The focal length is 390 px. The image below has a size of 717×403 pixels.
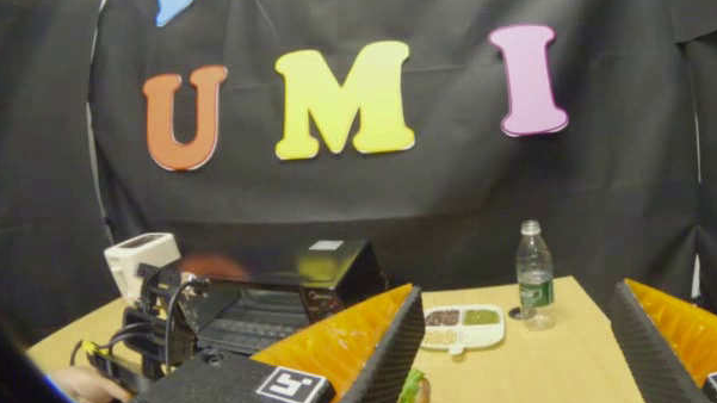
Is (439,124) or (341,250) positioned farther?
(439,124)

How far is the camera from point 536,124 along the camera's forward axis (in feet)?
2.67

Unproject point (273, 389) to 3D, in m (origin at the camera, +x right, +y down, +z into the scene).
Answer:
(-0.027, 0.054, 0.087)

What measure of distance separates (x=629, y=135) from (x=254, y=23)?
108.0 cm

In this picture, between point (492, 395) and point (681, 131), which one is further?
point (681, 131)

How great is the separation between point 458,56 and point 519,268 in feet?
1.95

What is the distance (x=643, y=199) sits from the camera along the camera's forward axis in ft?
2.50

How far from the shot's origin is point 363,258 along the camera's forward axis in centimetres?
65.4

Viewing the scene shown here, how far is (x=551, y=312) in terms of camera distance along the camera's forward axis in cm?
58.5

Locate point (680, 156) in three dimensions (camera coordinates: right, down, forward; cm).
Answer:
(79.7, -10.3, 70.4)

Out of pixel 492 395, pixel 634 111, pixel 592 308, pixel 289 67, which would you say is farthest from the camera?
pixel 289 67

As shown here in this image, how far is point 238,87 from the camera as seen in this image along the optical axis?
99.1cm

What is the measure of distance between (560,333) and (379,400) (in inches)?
23.28

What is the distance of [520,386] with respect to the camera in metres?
0.45

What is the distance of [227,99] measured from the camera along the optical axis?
1.00 metres

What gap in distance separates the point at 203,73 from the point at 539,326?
1.08 meters

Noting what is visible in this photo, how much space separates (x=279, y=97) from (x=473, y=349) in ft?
2.63

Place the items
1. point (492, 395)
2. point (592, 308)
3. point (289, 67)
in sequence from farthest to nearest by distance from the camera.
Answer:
point (289, 67)
point (592, 308)
point (492, 395)

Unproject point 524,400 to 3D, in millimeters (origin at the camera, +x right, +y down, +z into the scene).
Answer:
(184, 315, 422)

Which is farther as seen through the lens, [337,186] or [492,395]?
[337,186]

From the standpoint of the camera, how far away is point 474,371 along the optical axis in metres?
0.52

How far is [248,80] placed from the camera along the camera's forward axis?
98.3 centimetres
